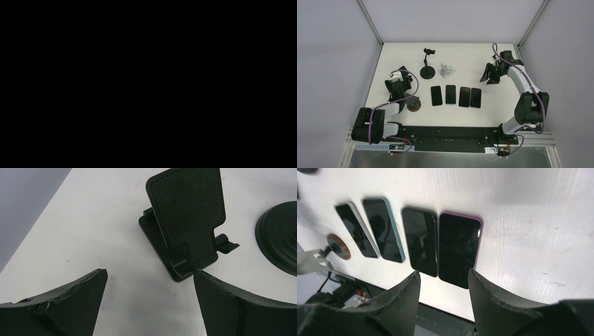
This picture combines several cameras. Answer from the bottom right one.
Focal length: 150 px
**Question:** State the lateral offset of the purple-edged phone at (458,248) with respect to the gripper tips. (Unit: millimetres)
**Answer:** Right by 24 millimetres.

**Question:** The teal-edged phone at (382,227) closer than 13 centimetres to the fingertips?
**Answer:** No.

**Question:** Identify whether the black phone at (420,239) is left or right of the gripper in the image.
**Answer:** Left.

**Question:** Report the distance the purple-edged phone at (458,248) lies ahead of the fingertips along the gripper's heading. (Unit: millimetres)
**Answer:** 90 millimetres.

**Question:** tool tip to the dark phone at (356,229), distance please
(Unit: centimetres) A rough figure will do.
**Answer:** 32 centimetres.

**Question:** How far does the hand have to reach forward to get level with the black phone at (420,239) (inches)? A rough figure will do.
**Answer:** 5 inches.

